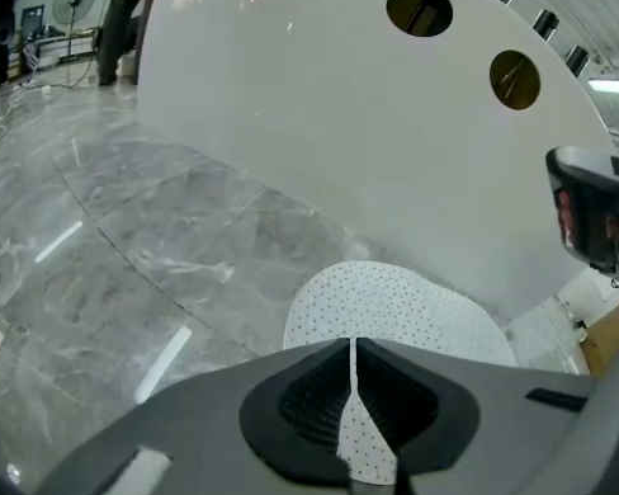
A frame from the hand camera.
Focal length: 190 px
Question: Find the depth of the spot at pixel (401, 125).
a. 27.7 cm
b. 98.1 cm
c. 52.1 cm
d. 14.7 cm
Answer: a

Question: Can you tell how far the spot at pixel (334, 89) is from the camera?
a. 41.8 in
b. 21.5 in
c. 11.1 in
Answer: c

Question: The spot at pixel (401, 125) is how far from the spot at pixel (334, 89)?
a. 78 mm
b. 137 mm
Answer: b

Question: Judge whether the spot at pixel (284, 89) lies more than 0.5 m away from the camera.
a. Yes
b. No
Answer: b

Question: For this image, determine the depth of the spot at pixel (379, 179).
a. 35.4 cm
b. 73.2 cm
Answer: a

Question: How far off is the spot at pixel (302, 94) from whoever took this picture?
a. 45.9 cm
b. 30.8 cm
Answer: b

